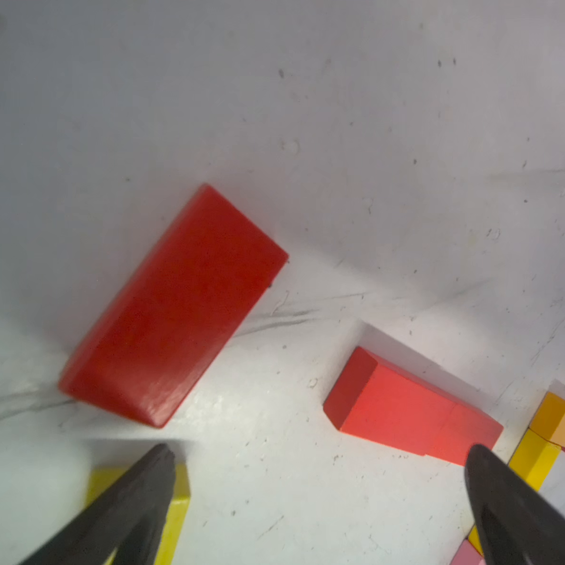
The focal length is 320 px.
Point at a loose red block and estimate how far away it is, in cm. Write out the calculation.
Position in the image: (176, 306)
Edges: (103, 409), (247, 218)
Size in the image = sqrt((247 - 103)**2 + (409 - 218)**2) = 239 px
Physical size ~ 6.0 cm
Distance = focal length * physical size / size in the image = 320 * 6.0 / 239 = 8.0 cm
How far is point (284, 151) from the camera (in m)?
0.100
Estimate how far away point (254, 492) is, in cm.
13.2
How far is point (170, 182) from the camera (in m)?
0.089
